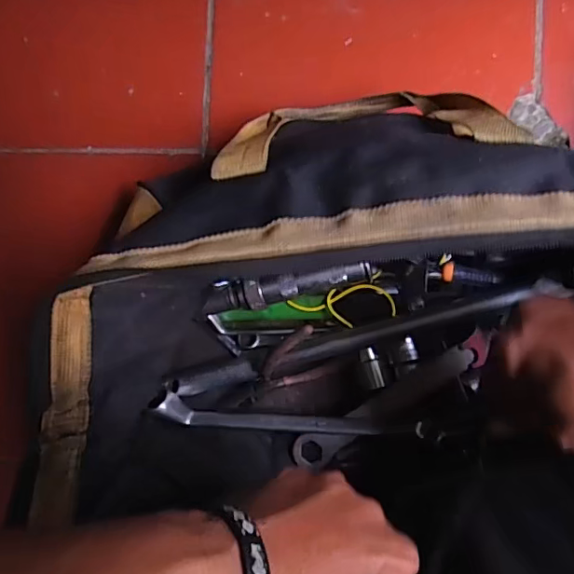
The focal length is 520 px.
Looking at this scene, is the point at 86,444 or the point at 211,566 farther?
the point at 86,444

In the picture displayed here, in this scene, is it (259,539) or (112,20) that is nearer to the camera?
(259,539)

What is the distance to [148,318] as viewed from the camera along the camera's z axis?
35.7 cm

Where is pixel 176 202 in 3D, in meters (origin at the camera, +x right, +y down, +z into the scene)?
(-0.079, -0.060, 0.373)

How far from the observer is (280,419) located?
1.437ft

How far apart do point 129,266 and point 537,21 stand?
0.419 m

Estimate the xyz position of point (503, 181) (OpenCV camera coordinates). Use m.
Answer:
(0.125, -0.061, 0.300)

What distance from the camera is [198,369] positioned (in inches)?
18.36

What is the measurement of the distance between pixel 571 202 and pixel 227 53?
0.350 meters

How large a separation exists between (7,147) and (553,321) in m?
0.506

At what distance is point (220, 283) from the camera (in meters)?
0.432

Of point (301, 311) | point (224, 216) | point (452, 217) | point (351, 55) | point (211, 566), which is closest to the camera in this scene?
point (211, 566)

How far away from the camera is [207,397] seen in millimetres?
472

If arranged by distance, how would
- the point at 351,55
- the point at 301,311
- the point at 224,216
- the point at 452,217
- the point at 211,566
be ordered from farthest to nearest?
the point at 351,55, the point at 301,311, the point at 224,216, the point at 452,217, the point at 211,566

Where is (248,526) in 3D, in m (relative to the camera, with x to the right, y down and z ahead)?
(-0.015, 0.095, 0.207)

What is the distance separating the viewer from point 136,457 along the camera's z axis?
13.29 inches

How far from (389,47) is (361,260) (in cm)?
21.4

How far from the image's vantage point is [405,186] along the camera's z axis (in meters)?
0.306

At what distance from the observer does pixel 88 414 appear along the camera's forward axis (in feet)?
1.063

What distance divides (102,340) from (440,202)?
226 millimetres

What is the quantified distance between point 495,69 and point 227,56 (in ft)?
0.812

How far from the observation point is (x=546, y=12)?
466 mm

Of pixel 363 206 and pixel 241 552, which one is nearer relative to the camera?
pixel 241 552
